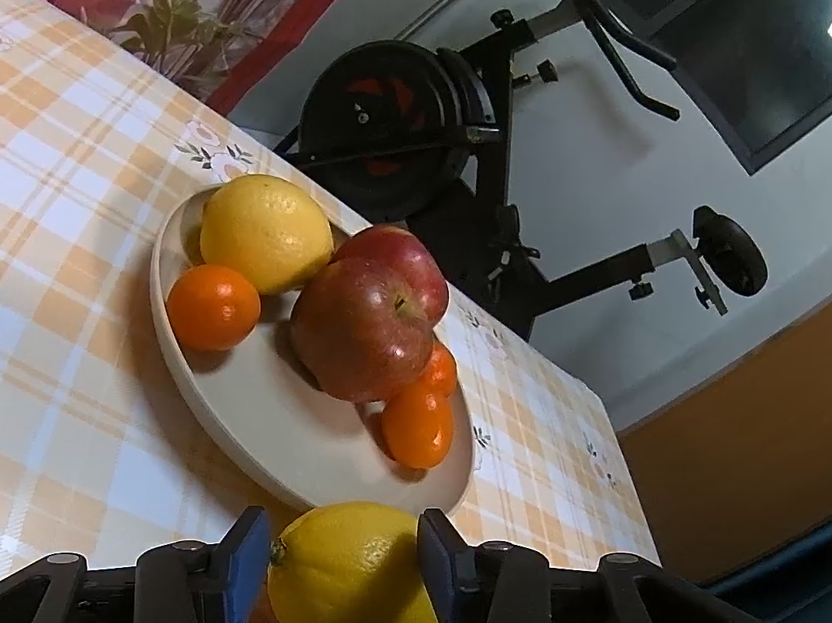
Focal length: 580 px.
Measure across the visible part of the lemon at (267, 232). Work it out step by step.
Real size: about 6.0 cm
Edge pixels: (209, 199), (323, 265)
Size in pixels = sqrt((323 - 209)^2 + (265 - 199)^2) = 132 px
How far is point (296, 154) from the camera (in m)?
1.430
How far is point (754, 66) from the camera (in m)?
1.072
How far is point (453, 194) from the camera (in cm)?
126.4
